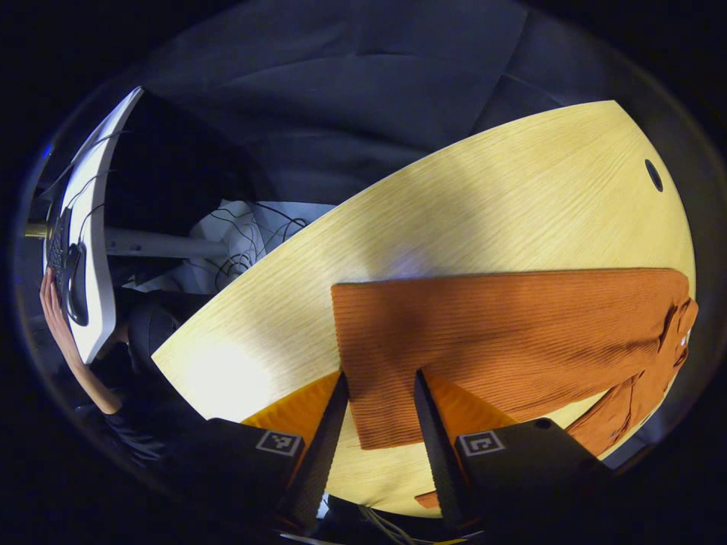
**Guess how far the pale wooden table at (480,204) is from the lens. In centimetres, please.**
Around 12.4 cm.

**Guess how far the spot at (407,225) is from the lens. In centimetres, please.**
Around 12.7 cm.

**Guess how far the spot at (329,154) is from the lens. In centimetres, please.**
Around 68.7 cm.

